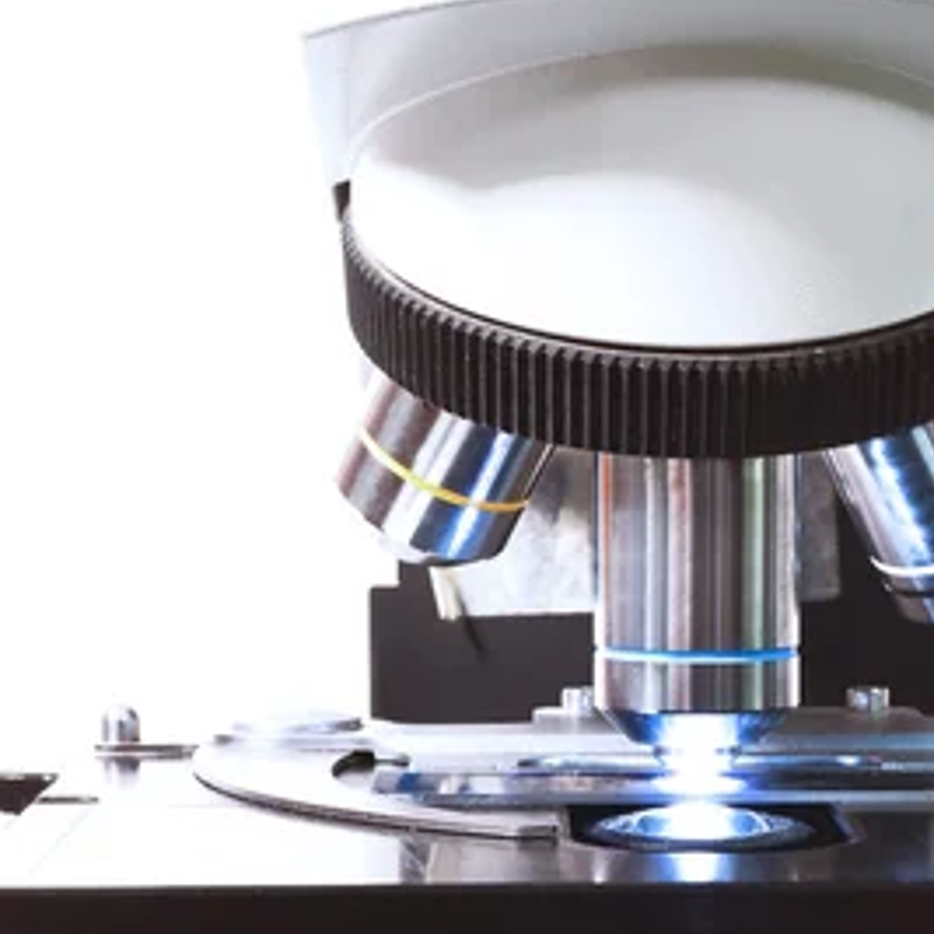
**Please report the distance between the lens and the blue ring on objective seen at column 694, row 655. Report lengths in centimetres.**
about 51.5 cm

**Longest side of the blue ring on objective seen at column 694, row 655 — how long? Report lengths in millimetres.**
about 24 mm

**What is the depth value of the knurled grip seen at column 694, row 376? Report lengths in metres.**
about 0.467 m

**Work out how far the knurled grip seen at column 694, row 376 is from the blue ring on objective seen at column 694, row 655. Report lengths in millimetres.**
about 56 mm

